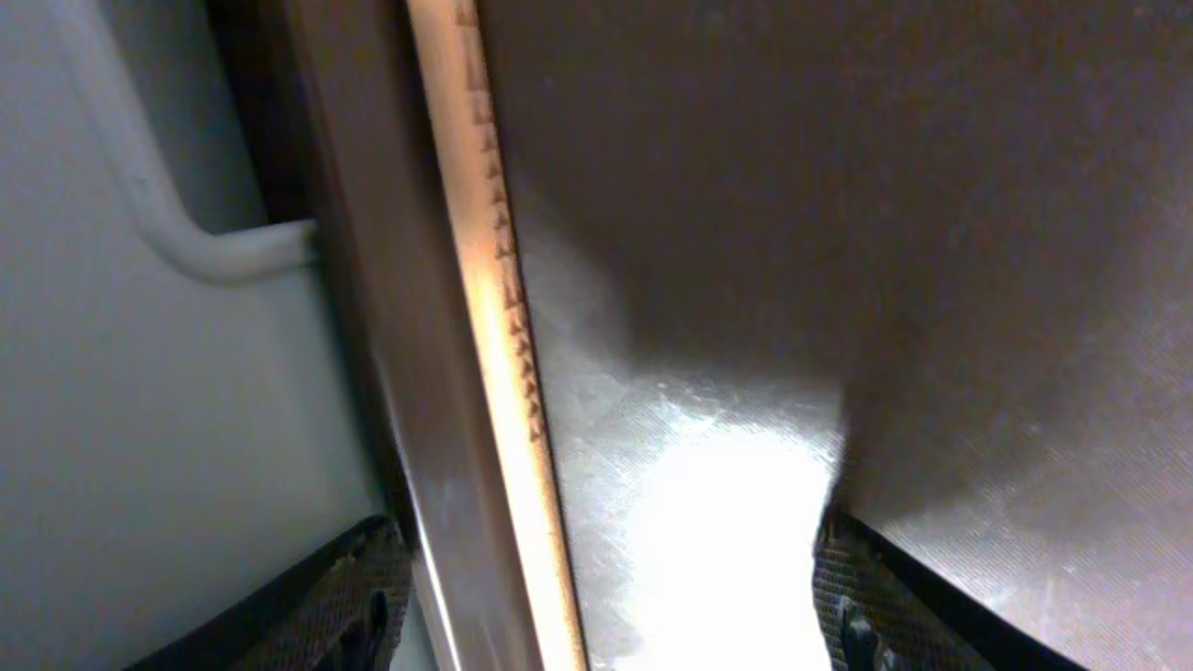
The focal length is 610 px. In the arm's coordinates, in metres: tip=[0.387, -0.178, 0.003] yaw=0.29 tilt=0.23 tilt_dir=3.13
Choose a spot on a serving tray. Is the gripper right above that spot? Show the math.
Serving tray: at (746, 280)
Spot straight below the gripper: (606, 516)
Offset right in the picture ≈ 0.019 m
Offset up in the picture ≈ 0.045 m
Picture right, in the arm's axes = (cos(yaw), sin(yaw)) = (cos(0.29), sin(0.29)) = (0.958, 0.286)
Picture up, in the arm's axes = (-sin(yaw), cos(yaw)) = (-0.286, 0.958)
Move = offset right * picture right + offset up * picture up = 0.019 * (0.958, 0.286) + 0.045 * (-0.286, 0.958) = (0.005, 0.049) m
New position = tip + move = (0.387, -0.178) + (0.005, 0.049) = (0.392, -0.129) m
Length of the move = sqrt(0.005^2 + 0.049^2) = 0.049 m
Lined up (within 0.02 m)? 0.049 >= 0.02, so no
